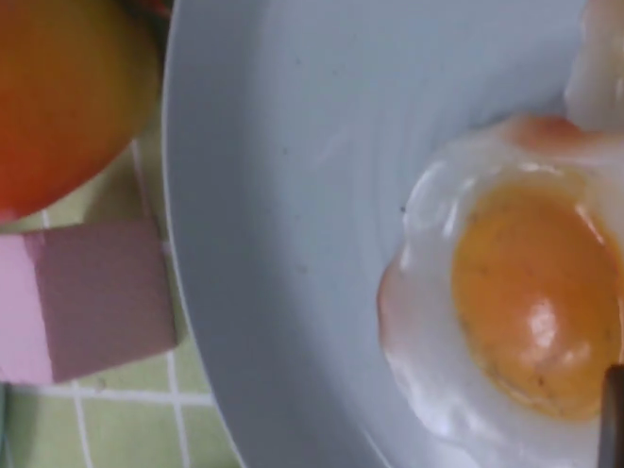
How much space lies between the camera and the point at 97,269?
22.0 cm

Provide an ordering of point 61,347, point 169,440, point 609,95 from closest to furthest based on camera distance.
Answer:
point 609,95 < point 61,347 < point 169,440

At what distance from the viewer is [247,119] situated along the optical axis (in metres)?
0.195

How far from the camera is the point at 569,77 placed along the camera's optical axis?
140mm

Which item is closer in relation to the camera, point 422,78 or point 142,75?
point 422,78

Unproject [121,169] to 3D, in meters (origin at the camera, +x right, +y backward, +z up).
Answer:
(-0.051, -0.241, 0.018)

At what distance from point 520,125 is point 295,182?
64 millimetres

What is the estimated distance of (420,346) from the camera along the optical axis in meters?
0.167

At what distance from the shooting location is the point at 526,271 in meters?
0.142

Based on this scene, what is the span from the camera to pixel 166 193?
0.194 metres

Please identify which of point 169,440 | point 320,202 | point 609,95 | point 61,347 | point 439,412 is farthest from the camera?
point 169,440

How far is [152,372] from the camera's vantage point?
9.69 inches

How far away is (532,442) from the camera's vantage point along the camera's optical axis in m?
0.149

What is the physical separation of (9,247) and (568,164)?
0.455ft

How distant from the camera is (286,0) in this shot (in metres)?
0.185

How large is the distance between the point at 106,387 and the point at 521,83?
0.542ft

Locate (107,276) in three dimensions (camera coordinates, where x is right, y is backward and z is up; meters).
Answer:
(-0.050, -0.222, -0.011)

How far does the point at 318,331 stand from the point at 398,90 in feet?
0.191

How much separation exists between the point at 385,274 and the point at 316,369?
34 millimetres

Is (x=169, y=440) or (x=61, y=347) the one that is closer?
(x=61, y=347)

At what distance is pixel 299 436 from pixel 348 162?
62 millimetres

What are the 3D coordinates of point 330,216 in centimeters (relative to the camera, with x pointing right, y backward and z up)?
(0.4, -18.8, 0.4)

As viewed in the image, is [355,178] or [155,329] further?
[155,329]
